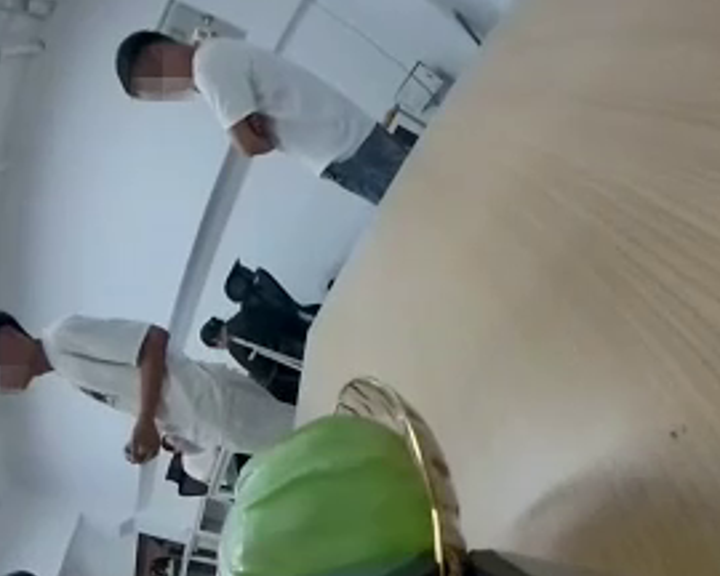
The distance between the camera and the point at (321, 278) comes out to 3211 mm.
The distance from the camera to the point at (713, 129) is 168 mm.
The point at (420, 244) has a depth from the camera of 532 mm.
The estimated depth of the point at (548, 460) from the camera is 183 mm.
The point at (252, 94) is at a depth of 1292 mm.
